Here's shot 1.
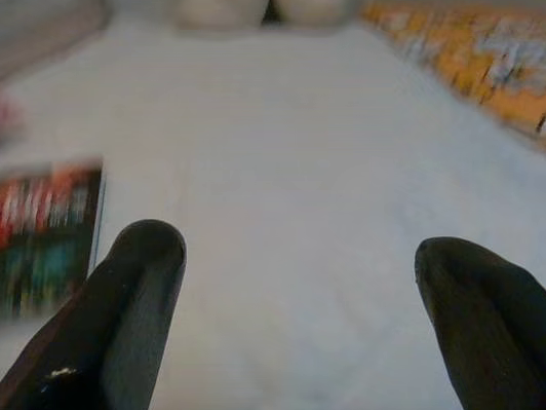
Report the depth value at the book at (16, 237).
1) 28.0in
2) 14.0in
2)
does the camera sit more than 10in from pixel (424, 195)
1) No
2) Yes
2)
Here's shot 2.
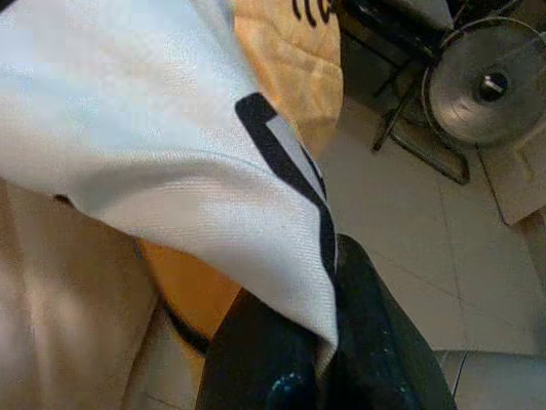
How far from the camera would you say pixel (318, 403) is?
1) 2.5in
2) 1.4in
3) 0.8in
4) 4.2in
1)
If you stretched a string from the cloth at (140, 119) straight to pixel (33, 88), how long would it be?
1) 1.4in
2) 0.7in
2)
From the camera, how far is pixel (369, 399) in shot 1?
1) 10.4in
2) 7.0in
1)
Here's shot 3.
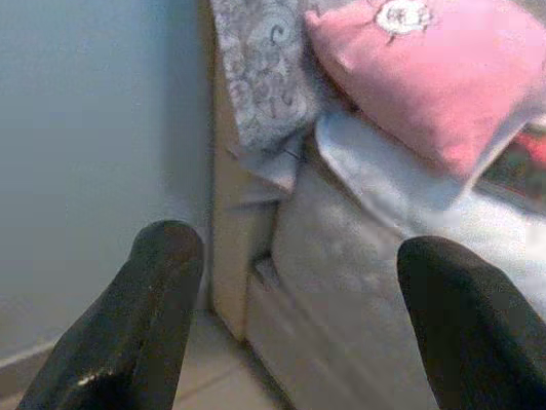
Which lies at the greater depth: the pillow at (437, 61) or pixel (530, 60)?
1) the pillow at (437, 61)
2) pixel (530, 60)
2)
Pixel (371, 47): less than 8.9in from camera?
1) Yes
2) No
2)
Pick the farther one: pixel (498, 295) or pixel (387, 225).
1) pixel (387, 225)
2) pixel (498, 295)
1)
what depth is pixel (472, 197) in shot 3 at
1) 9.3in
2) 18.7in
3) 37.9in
2)
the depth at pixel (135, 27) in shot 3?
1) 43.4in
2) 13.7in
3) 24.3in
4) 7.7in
3)
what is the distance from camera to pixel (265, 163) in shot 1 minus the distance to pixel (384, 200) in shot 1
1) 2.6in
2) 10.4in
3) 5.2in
1)
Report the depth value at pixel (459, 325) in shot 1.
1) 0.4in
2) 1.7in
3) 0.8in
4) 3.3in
4)
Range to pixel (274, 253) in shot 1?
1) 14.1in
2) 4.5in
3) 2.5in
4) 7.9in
1)
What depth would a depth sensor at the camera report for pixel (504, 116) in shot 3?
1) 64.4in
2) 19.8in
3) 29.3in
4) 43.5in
2)
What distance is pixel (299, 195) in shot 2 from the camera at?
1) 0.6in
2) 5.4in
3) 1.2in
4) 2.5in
4)
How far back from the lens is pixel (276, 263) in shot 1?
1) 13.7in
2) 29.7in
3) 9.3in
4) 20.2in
1)
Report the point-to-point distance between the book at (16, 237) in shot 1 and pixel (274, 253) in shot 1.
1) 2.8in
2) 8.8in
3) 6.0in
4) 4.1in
2)
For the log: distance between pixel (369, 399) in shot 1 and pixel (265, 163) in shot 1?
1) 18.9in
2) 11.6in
2)
